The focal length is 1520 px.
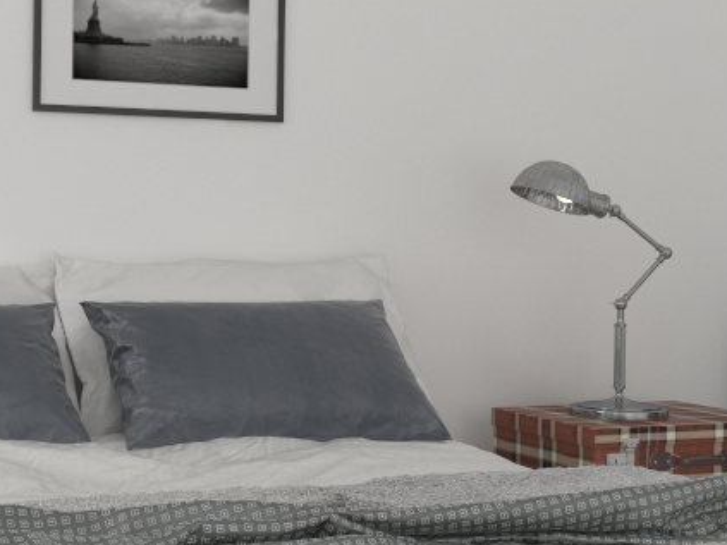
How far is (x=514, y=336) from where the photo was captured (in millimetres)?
4677

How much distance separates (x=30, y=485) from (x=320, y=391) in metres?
0.86

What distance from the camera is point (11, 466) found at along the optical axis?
309 cm

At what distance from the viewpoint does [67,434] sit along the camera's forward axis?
335 cm

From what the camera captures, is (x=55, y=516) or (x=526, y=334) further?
(x=526, y=334)

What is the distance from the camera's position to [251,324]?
146 inches

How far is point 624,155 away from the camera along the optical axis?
484cm

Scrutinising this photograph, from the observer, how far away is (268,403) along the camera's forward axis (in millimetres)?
3562

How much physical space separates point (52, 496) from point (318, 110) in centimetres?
183

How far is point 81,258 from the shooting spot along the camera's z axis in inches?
156

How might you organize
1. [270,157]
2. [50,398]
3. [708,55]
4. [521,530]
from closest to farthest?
[521,530], [50,398], [270,157], [708,55]

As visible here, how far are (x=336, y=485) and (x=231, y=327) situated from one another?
2.58 ft

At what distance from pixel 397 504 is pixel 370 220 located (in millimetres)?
1884

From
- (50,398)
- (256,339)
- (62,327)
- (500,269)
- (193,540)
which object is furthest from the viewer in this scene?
(500,269)

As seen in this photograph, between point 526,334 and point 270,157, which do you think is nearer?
point 270,157

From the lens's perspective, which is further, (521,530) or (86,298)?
(86,298)

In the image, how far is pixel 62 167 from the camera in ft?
13.2

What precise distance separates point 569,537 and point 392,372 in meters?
1.26

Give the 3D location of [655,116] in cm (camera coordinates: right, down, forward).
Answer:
(92, -50, 489)

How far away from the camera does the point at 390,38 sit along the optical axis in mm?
4459

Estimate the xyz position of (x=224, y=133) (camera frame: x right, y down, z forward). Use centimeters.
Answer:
(-39, -39, 424)

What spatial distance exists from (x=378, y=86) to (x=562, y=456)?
1192 millimetres

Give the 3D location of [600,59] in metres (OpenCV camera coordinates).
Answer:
(0.74, -0.66, 4.79)
